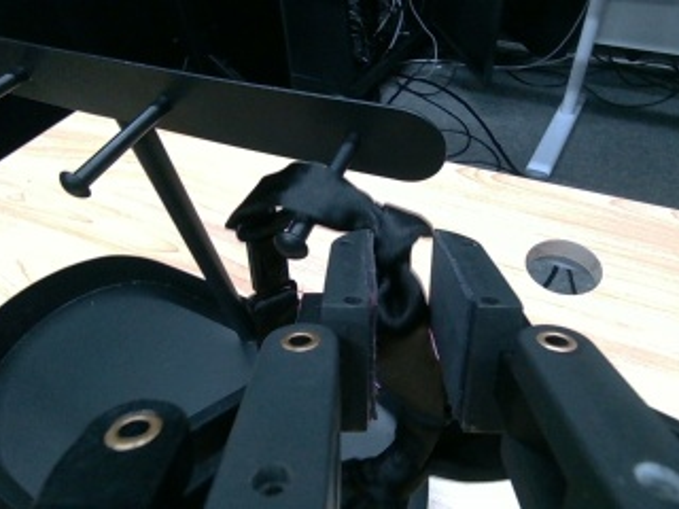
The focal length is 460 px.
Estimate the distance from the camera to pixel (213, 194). ~0.414 m.
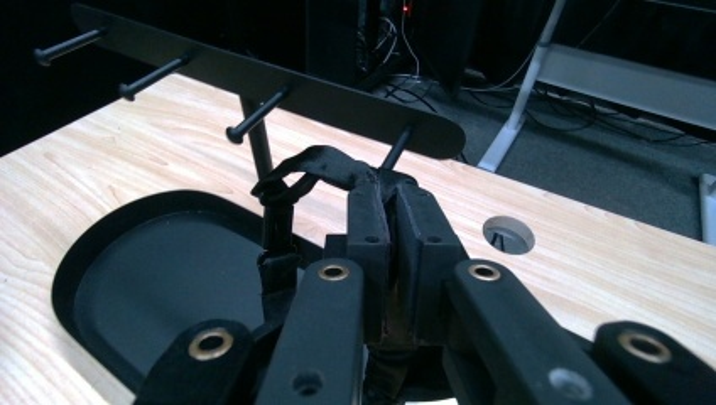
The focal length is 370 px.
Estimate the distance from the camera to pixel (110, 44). ~0.227 m.
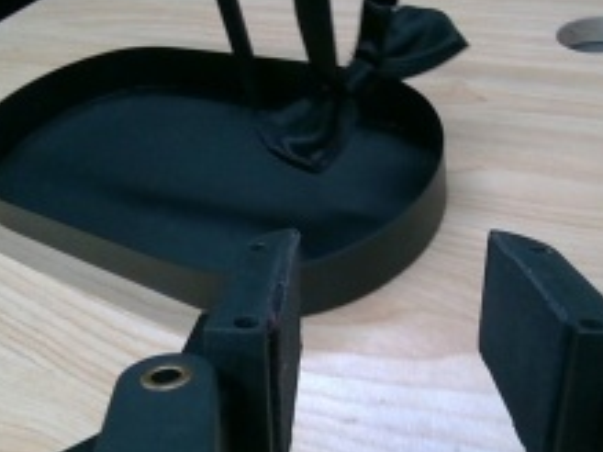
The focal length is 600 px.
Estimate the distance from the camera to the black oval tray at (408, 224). ~0.240 m.
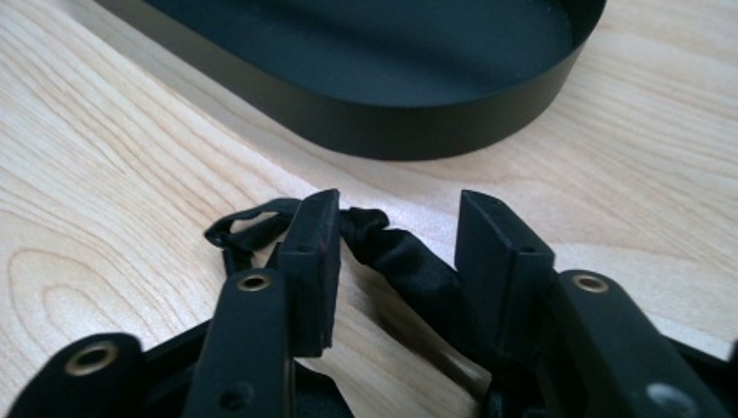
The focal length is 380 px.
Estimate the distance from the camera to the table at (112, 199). ~0.140 m.
